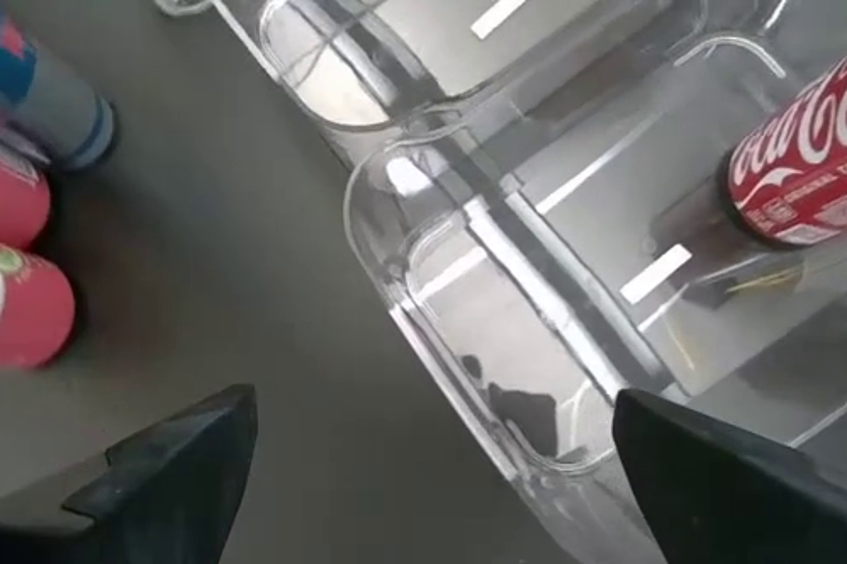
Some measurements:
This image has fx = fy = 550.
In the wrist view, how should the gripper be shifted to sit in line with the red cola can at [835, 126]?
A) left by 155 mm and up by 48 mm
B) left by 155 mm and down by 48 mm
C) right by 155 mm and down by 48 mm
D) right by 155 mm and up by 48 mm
D)
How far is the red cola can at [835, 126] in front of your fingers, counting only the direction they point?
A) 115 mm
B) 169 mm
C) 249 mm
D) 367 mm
A)
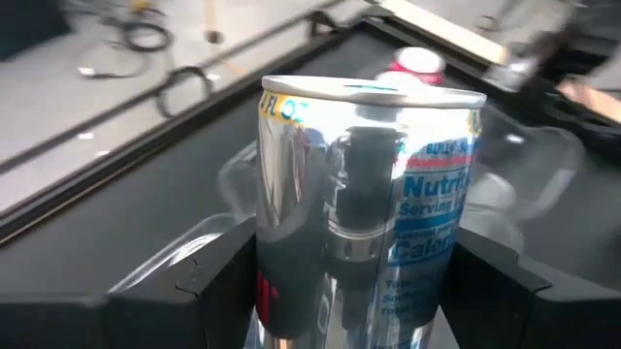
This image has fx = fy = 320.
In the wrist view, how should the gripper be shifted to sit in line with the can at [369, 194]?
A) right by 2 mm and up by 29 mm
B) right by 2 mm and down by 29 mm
A)
